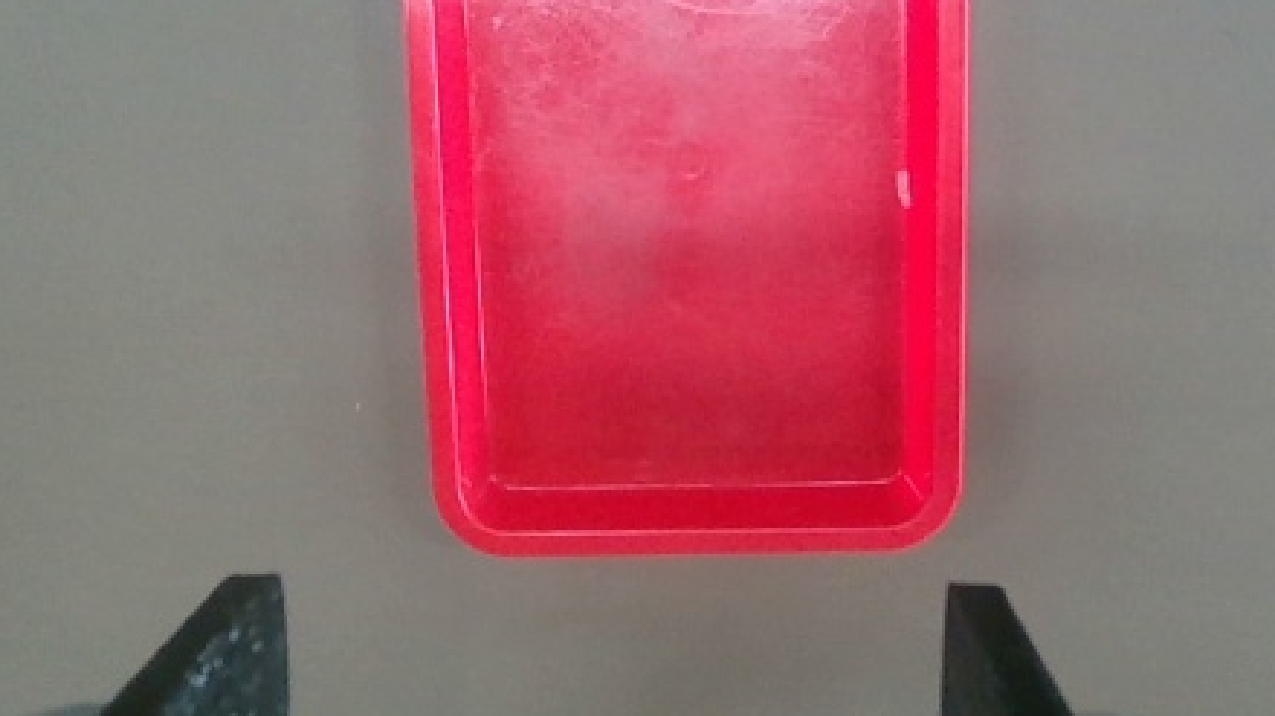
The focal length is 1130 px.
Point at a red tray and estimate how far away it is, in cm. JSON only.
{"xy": [688, 85], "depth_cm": 56.3}
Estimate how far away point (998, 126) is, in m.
0.565
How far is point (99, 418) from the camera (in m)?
0.595
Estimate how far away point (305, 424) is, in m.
0.593
